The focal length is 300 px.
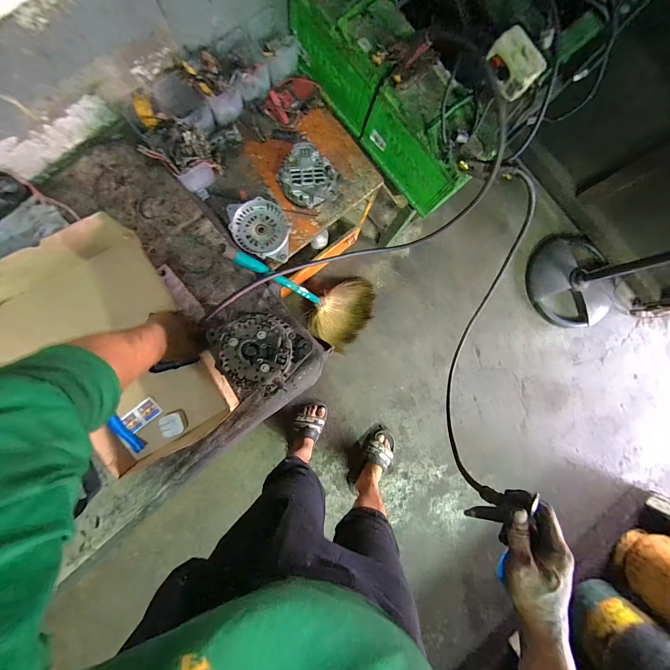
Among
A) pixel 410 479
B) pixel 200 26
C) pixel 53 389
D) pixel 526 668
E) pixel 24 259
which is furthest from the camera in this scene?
pixel 410 479

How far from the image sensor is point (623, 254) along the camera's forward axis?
1231mm

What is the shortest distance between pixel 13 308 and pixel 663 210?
1.822m

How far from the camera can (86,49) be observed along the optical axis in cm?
56.6

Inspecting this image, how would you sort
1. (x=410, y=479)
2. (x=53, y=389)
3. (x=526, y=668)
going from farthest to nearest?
(x=410, y=479) > (x=526, y=668) > (x=53, y=389)

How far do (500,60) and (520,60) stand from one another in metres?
0.039

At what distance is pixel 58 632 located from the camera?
101.3 centimetres

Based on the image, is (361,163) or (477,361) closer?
(361,163)

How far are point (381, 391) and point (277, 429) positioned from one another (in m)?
0.462

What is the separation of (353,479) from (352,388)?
0.367 m

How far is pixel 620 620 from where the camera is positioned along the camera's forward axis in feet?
3.452

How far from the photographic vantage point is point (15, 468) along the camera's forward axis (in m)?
0.178

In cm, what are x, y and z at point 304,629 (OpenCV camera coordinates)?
(-2.5, 23.6, 23.8)

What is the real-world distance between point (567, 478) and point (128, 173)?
6.310 ft

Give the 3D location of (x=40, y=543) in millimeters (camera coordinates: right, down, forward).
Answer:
(-160, 114, 162)

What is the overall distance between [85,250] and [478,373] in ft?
4.488

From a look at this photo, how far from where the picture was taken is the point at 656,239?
1070 mm

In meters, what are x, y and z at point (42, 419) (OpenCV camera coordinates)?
(-0.204, 0.059, 0.207)

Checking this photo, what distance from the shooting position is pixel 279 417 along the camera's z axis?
124.0 centimetres

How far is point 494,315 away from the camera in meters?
1.300

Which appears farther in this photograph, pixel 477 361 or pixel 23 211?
pixel 477 361

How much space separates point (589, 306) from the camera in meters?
1.336

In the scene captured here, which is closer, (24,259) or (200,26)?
(24,259)
